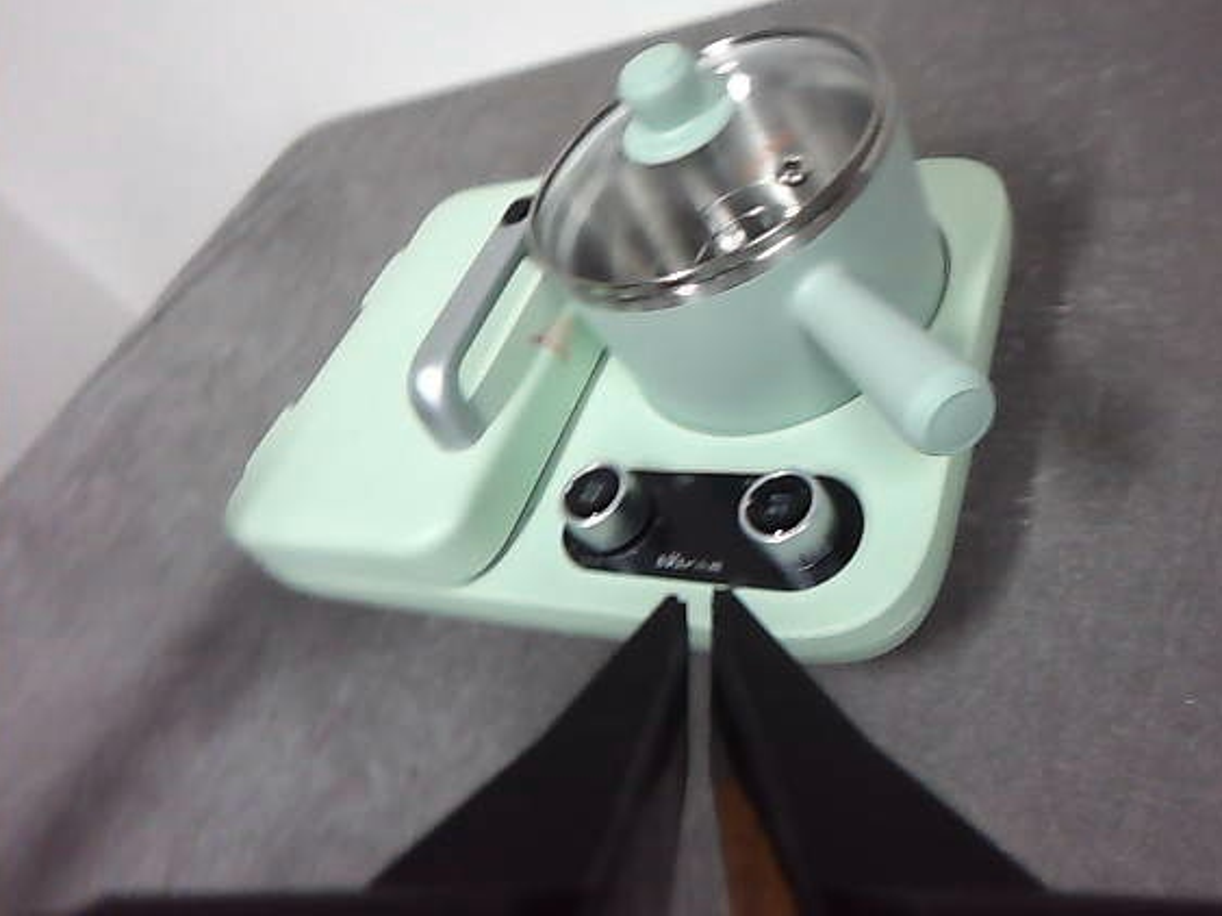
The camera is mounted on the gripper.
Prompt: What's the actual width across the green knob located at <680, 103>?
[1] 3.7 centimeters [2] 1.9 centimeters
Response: 1

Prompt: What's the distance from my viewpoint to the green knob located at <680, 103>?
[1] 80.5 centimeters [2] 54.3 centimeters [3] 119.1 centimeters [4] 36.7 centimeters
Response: 4

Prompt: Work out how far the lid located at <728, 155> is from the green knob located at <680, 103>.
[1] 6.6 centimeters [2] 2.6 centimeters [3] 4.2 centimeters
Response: 2

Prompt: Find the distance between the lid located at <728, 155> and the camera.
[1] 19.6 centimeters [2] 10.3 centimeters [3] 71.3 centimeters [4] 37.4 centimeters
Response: 4

